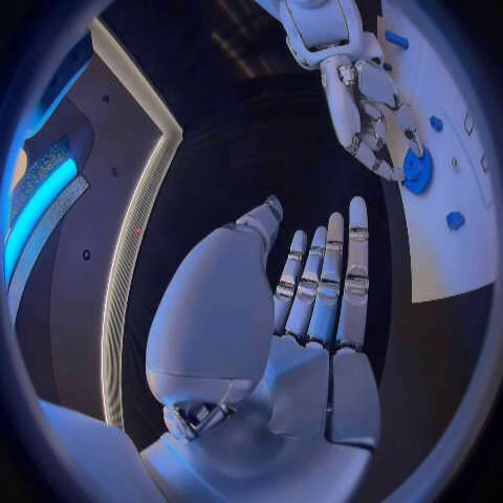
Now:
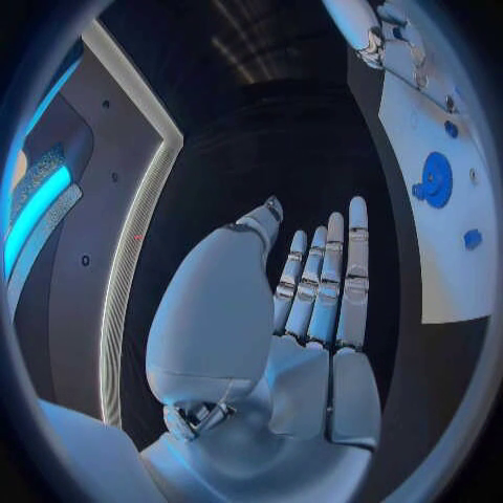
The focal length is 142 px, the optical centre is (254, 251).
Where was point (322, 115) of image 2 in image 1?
[321, 112]
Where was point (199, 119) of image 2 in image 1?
[199, 114]
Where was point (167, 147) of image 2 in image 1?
[166, 141]
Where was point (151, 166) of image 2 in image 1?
[150, 160]
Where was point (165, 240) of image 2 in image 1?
[165, 234]
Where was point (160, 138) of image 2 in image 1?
[160, 133]
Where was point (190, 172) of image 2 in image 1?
[190, 166]
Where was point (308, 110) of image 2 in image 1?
[307, 106]
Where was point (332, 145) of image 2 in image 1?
[331, 141]
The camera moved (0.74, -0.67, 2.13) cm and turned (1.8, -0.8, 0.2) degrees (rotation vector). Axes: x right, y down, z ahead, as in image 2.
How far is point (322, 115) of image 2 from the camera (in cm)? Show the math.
Same point in image 1: (321, 112)
Lens distortion: too large to triangulate
Depth ≈ 74.8 cm
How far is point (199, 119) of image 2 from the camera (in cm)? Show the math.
Same point in image 1: (199, 114)
Lens distortion: too large to triangulate
Depth ≈ 124.3 cm
